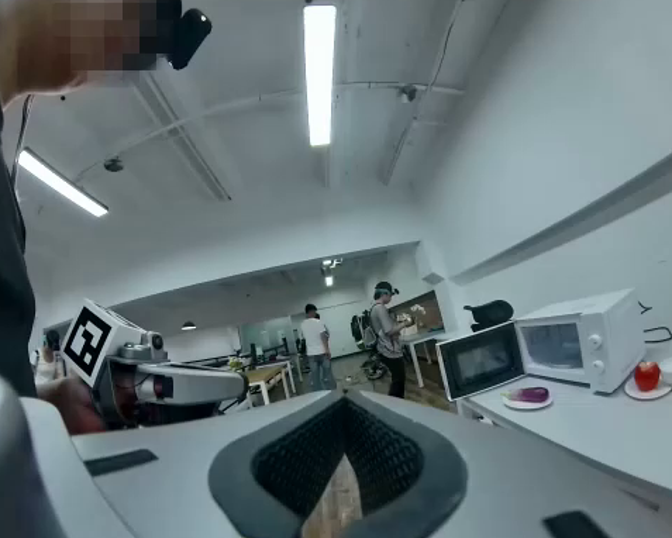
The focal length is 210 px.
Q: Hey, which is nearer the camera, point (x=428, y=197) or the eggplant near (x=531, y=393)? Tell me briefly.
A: Looks like the eggplant near (x=531, y=393).
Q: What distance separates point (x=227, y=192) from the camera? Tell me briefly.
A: Approximately 307 centimeters.
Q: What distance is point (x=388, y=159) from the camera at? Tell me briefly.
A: Close to 296 centimeters.
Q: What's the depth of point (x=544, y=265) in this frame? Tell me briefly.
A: Approximately 139 centimeters.
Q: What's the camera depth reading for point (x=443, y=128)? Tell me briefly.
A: Looks like 219 centimeters.
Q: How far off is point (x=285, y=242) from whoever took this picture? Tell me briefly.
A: Somewhere near 310 centimeters.
